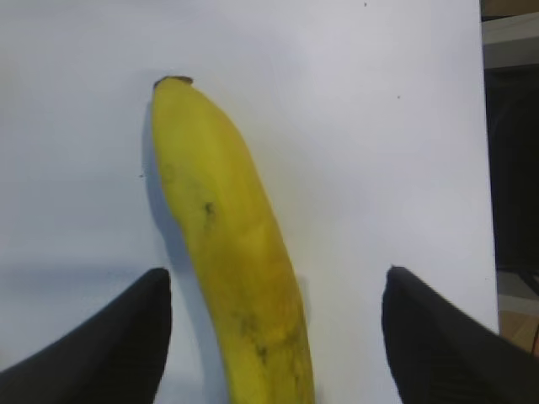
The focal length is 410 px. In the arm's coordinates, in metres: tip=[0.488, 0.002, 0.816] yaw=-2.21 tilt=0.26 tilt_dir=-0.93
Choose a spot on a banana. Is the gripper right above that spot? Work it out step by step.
Banana: pixel (232, 252)
Where the gripper would land: (274, 291)
Gap right in the image ≈ -0.014 m
Gap up in the image ≈ 0.013 m
Image right, in the arm's axes = (cos(yaw), sin(yaw)) = (cos(-2.21), sin(-2.21)) = (-0.597, -0.803)
Image up, in the arm's axes = (-sin(yaw), cos(yaw)) = (0.803, -0.597)
Move = gap right × image right + gap up × image up = -0.014 × (-0.597, -0.803) + 0.013 × (0.803, -0.597) = (0.019, 0.003) m
Goal = tip + move = (0.488, 0.002) + (0.019, 0.003) = (0.507, 0.005) m
Length of the move = √(0.019² + 0.003²) = 0.019 m
Lined up (within 0.02 m)? 0.019 < 0.02, so yes
